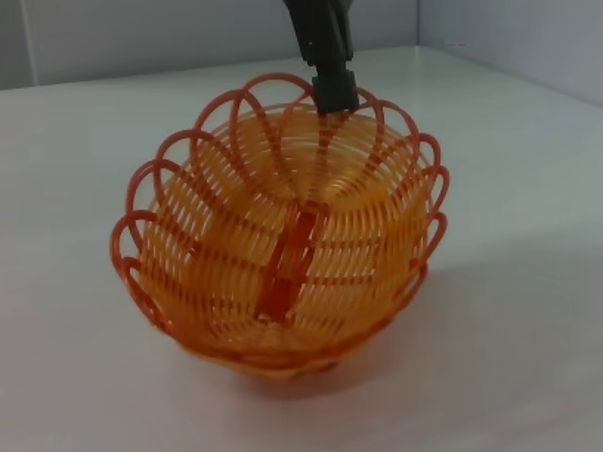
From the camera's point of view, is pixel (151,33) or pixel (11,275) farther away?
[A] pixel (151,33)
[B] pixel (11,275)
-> [A]
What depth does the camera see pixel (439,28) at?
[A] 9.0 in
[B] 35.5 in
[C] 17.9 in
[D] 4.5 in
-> [B]
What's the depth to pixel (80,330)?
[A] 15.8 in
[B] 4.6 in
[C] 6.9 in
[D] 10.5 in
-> [A]
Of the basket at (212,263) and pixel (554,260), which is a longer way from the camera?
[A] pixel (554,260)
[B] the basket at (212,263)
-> [A]
